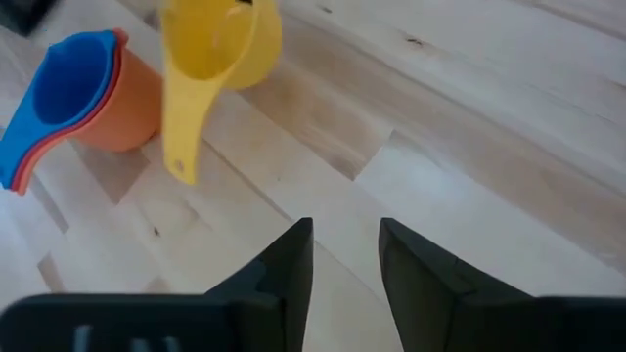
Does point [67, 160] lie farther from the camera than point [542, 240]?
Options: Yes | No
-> Yes
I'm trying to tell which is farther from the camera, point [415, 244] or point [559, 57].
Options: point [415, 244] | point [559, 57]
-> point [559, 57]
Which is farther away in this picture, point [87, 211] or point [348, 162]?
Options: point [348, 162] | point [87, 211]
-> point [87, 211]
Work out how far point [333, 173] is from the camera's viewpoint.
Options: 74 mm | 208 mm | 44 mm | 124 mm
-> 208 mm
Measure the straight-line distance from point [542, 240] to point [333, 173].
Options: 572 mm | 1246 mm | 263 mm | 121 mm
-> 121 mm
